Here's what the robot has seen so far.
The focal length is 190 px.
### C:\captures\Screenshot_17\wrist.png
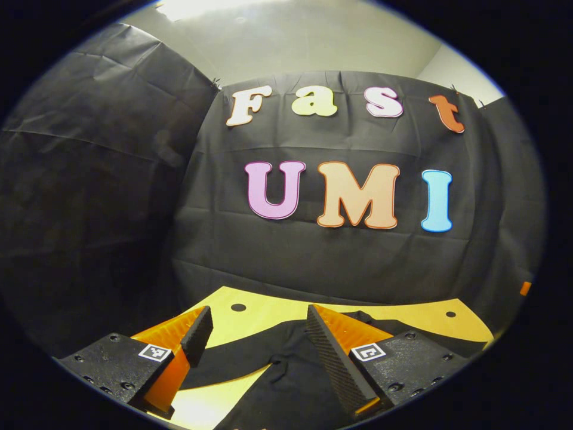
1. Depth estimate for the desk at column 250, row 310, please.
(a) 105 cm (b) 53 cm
b
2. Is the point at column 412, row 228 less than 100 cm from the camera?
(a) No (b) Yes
b
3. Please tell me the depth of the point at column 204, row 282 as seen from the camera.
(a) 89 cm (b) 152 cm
a
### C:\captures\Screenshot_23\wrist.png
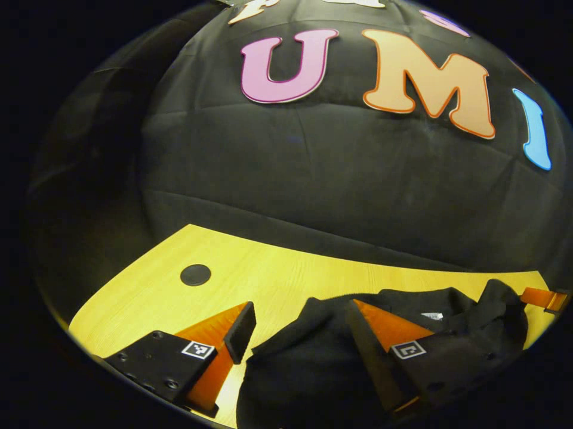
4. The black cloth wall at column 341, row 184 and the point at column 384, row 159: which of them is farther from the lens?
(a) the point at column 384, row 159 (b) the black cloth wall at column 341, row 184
b
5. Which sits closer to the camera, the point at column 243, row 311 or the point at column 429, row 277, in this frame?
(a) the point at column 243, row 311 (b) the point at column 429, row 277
a
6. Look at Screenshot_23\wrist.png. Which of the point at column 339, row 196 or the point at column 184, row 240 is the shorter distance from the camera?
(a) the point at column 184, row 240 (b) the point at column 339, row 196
a
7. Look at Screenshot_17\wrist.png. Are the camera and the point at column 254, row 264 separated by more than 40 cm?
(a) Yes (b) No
a
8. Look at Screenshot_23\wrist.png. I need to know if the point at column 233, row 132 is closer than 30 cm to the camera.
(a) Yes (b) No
b
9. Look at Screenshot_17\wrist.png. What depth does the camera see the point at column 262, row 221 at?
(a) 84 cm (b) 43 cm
a
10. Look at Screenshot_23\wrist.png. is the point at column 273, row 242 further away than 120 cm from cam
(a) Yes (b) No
b
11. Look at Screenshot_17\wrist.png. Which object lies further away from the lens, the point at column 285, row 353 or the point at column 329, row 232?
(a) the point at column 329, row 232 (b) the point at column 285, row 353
a
